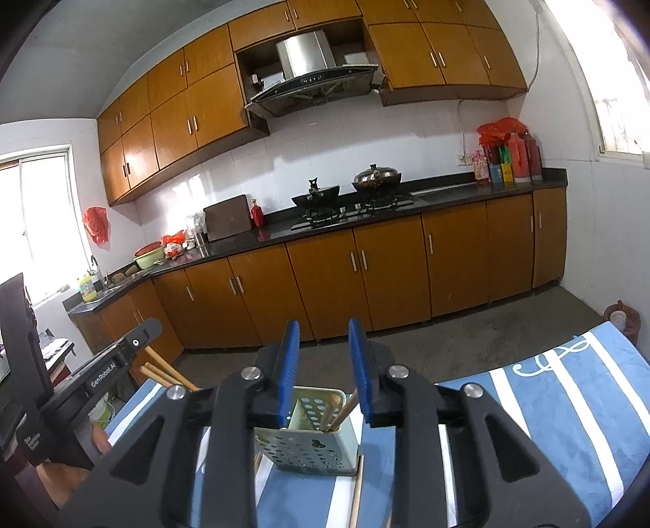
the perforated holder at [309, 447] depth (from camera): 0.23 m
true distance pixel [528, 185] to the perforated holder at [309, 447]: 1.75 m
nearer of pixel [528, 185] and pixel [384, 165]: pixel [528, 185]
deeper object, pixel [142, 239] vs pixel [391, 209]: pixel [142, 239]
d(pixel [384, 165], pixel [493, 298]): 1.21 m
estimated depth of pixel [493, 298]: 1.35 m
